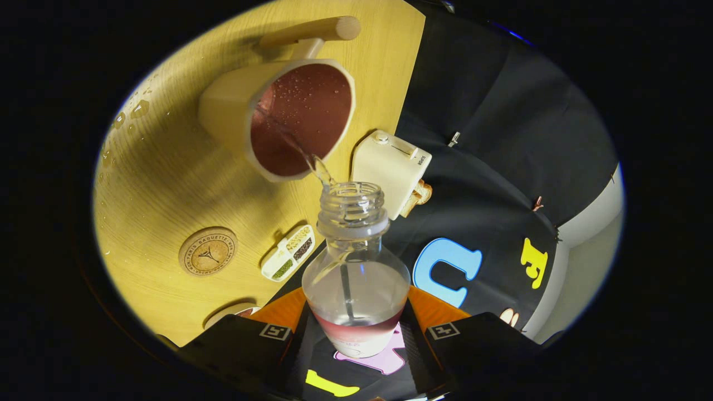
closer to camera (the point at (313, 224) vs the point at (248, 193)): The point at (248, 193).
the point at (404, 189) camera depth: 387 mm.
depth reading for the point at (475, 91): 578 mm.
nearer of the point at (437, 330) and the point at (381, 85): The point at (437, 330).
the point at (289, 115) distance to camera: 122 mm.
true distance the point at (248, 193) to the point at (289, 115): 129 mm.
